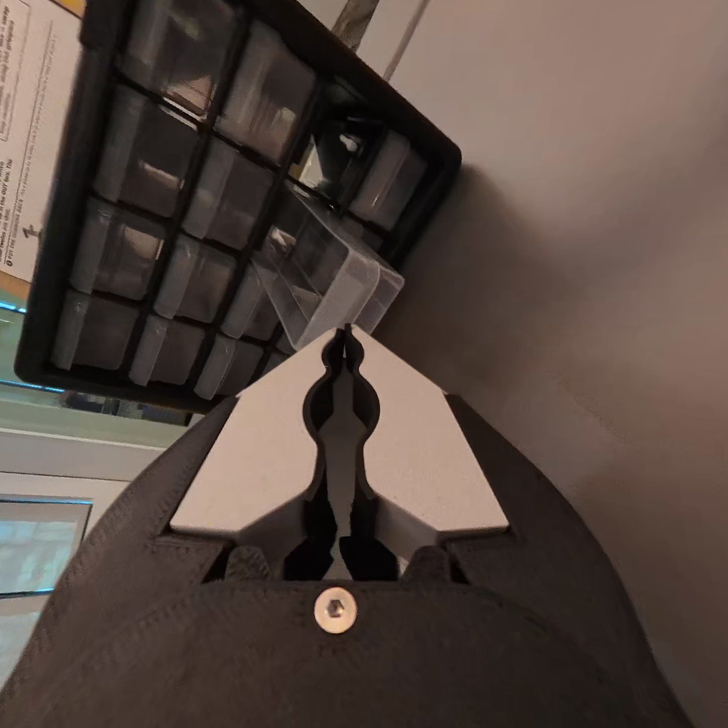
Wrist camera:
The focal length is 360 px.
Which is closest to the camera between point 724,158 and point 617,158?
point 724,158
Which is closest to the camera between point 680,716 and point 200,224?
point 680,716
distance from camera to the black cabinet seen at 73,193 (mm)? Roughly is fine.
179
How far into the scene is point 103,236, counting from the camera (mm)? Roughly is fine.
193
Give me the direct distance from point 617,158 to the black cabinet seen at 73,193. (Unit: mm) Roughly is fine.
271
